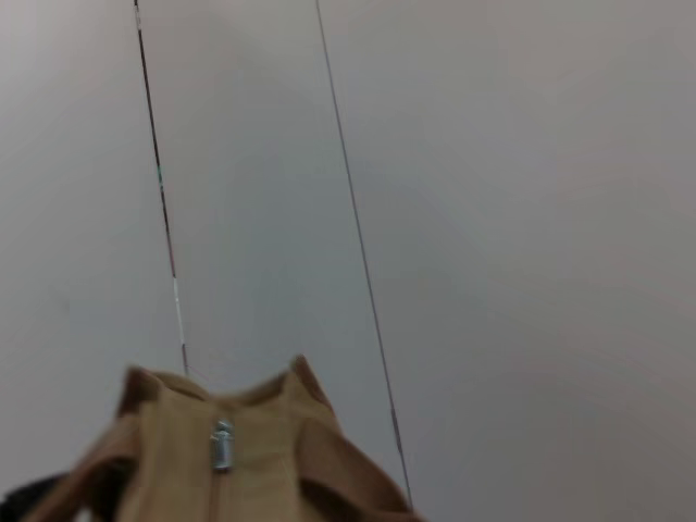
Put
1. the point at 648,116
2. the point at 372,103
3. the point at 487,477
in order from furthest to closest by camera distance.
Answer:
the point at 372,103
the point at 487,477
the point at 648,116

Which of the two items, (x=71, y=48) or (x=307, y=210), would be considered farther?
(x=71, y=48)

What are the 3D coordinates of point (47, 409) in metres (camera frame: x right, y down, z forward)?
(-0.394, 0.188, 0.850)

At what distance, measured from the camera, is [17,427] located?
32.43 inches

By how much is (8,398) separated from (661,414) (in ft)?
2.418

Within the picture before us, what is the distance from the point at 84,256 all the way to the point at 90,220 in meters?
0.054

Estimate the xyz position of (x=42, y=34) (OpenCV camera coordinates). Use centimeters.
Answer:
(-45.3, -33.1, 96.4)

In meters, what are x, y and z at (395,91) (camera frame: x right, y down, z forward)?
(0.043, -0.186, 0.718)

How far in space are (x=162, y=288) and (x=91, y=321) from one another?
114 mm

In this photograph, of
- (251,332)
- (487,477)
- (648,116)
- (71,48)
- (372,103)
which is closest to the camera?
(648,116)

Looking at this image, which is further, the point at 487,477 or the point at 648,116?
the point at 487,477

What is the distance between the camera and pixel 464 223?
0.657 metres

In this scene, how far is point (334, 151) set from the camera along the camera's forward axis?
77.5cm

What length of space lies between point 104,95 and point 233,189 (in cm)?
28.4

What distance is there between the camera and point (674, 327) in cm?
52.9

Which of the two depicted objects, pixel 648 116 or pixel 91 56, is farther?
pixel 91 56

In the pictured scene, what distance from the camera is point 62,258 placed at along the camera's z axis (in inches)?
35.73

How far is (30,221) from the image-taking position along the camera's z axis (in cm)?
89.2

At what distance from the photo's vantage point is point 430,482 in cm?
67.8

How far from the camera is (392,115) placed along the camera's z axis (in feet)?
2.361

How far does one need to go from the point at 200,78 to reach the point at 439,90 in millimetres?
422

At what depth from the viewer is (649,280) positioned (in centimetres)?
54.2

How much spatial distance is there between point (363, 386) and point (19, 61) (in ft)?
2.191
